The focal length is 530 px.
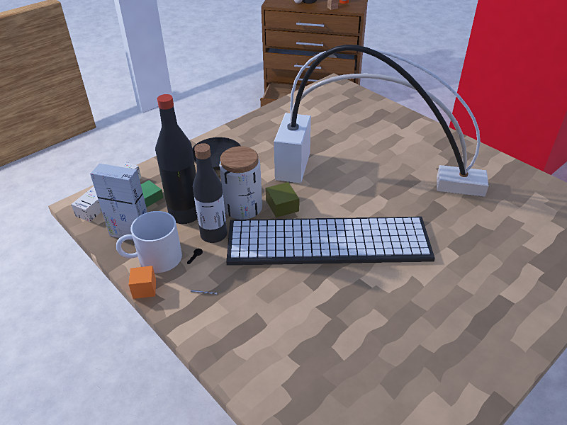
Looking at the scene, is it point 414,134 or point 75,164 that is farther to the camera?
point 75,164

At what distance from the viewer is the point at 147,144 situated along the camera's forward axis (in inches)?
107.43

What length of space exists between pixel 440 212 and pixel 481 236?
0.108 m

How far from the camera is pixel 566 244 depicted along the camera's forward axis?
1.154 m

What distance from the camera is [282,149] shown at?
1263mm

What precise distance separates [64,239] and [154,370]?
783 mm

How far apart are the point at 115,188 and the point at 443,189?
752 millimetres

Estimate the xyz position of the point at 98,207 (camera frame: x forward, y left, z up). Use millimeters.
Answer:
(1232, 428, 12)

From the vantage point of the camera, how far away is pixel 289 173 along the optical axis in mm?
1307

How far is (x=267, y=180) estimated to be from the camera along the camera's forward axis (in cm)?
133.2

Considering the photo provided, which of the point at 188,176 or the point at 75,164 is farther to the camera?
the point at 75,164

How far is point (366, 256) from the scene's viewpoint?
3.651ft

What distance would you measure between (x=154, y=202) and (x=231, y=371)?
0.503 metres

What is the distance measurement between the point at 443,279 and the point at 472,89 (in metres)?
1.637

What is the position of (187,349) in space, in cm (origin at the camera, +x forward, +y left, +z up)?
(96.4, 17.3, -24.8)

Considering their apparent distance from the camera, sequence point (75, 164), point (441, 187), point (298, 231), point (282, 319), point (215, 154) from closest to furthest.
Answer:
1. point (282, 319)
2. point (298, 231)
3. point (441, 187)
4. point (215, 154)
5. point (75, 164)

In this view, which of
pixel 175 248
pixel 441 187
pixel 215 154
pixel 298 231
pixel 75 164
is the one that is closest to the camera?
pixel 175 248

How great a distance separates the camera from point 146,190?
1.262m

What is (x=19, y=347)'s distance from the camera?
5.982ft

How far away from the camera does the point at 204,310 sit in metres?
1.030

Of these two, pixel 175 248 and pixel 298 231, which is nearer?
pixel 175 248

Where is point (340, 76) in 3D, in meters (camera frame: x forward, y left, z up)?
(1.176, -0.126, 0.299)

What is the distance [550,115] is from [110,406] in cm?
202.0
